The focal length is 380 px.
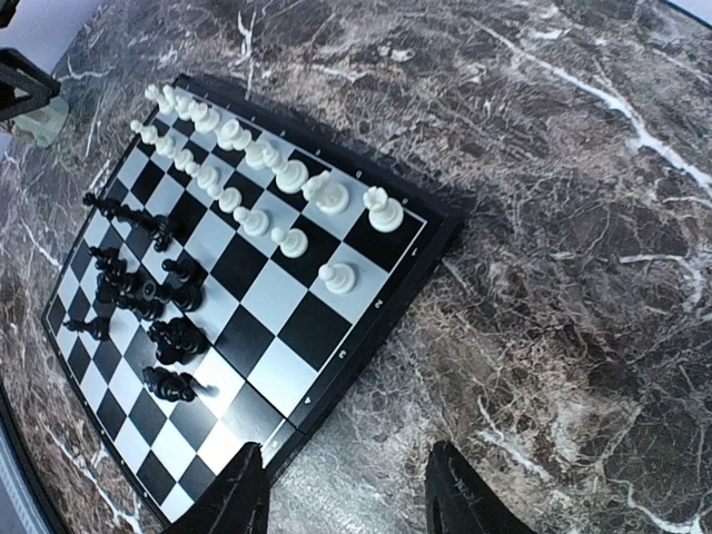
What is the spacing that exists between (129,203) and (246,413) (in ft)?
0.642

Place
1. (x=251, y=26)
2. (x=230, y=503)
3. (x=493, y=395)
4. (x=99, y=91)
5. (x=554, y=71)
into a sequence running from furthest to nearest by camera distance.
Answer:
(x=99, y=91)
(x=251, y=26)
(x=554, y=71)
(x=493, y=395)
(x=230, y=503)

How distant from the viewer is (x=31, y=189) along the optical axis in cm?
40.1

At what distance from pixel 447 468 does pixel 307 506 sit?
0.522ft

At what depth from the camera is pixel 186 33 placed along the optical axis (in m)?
0.337

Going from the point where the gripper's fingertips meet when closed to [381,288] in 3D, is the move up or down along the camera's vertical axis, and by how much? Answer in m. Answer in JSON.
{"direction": "up", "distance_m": 0.041}

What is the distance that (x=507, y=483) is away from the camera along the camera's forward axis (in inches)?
6.46

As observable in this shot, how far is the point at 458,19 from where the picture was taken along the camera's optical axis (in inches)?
9.01

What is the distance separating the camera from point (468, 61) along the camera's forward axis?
21.9cm

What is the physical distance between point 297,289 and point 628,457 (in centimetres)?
20.4

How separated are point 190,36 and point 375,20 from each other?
212mm

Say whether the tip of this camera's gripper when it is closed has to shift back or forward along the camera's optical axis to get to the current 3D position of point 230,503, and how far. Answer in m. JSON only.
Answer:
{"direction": "back", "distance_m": 0.029}

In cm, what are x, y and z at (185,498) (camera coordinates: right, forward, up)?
(-10.6, 20.5, -15.3)

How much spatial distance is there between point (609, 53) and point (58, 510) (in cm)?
64.0

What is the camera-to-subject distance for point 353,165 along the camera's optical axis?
213 millimetres

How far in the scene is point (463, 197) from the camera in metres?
0.204

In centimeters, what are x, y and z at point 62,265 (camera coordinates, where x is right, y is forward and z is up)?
(-29.9, 32.6, 0.3)

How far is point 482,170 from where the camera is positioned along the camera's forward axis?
203mm

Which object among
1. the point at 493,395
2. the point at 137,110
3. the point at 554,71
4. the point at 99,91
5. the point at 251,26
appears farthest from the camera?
the point at 99,91

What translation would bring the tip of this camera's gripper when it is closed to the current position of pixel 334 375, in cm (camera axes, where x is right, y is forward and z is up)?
(-0.6, 9.8, -0.4)

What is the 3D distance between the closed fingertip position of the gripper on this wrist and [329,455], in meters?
0.118

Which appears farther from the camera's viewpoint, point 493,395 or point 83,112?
point 83,112

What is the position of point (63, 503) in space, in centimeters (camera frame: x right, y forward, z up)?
(-29.5, 26.9, -24.6)

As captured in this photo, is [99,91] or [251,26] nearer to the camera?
[251,26]

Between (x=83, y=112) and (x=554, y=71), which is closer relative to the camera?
(x=554, y=71)

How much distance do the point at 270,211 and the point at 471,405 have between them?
0.515 ft

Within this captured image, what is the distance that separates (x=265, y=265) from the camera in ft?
0.713
